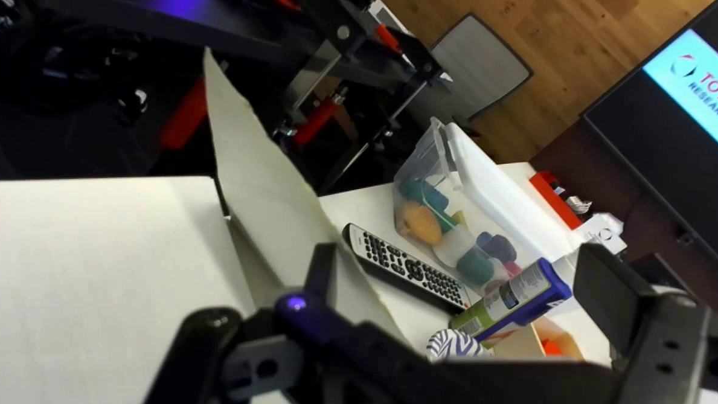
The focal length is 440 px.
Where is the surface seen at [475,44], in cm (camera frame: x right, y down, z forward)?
(56.1, -75.8, 212.5)

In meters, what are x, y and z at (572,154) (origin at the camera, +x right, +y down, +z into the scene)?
(0.932, -0.206, 1.914)

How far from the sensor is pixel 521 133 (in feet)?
7.36

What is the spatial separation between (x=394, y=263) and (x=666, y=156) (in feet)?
5.28

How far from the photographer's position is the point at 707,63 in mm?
1508

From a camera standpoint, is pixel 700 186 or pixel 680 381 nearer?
pixel 680 381

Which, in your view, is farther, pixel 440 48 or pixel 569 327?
pixel 440 48

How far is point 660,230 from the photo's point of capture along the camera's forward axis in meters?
1.78

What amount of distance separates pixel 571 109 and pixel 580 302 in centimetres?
218.3

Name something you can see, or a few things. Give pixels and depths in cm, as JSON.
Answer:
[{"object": "slim blue-and-green spray bottle", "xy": [509, 301], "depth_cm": 48.5}]

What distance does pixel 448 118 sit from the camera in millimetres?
2282

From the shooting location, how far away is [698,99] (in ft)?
5.06

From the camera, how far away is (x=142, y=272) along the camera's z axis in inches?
9.41

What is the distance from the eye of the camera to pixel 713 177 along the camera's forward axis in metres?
1.57

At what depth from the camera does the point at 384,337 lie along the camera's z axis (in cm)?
9.3

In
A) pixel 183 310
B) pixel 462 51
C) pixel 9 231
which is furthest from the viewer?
pixel 462 51

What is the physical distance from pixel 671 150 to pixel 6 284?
6.410 ft
